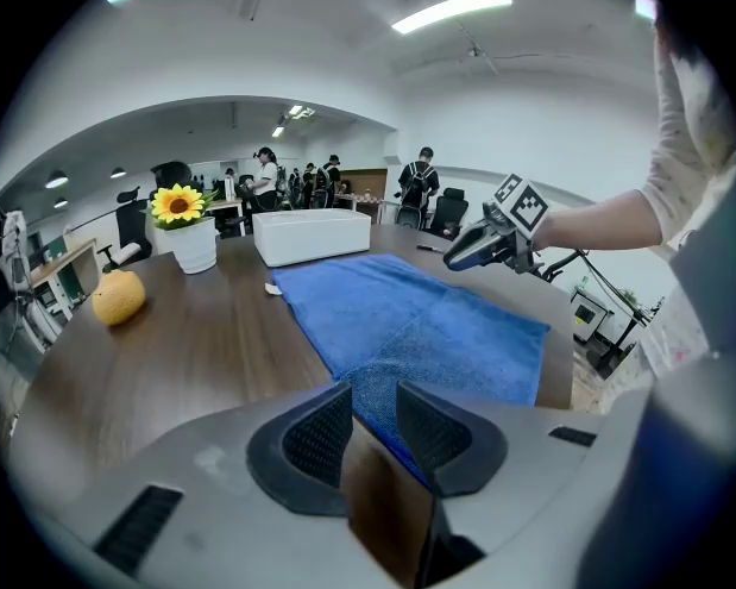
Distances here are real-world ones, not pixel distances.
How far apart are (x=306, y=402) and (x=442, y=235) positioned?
2843 millimetres

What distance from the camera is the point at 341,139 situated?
366.2cm

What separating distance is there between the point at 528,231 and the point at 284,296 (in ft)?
1.247

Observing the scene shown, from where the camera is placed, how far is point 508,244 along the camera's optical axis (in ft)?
0.802

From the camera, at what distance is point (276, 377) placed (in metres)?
0.144

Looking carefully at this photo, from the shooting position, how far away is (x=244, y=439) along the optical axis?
4.2cm

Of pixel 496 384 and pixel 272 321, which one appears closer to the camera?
pixel 496 384

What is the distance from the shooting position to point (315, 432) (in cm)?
6.6

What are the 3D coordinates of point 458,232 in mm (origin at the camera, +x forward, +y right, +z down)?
(2438, 1347, -929)

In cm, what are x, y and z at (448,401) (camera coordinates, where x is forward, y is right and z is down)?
(6.6, 3.4, 4.6)

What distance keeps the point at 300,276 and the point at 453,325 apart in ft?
0.840

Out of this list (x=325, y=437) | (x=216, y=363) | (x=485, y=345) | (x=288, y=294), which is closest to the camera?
(x=325, y=437)

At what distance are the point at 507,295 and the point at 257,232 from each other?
1.858ft

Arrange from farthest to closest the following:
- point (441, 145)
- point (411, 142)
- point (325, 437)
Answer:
point (411, 142), point (441, 145), point (325, 437)

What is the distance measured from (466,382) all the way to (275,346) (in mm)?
196

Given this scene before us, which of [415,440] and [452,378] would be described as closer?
[415,440]

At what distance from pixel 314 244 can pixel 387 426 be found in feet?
1.131

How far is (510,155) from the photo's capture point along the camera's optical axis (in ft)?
5.119

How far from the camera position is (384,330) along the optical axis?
209 millimetres

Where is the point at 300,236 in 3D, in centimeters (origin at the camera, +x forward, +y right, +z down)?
(33.6, -13.4, -11.6)

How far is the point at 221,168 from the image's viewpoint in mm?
3211

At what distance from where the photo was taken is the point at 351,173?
387.0 cm

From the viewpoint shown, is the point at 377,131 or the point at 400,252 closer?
the point at 400,252
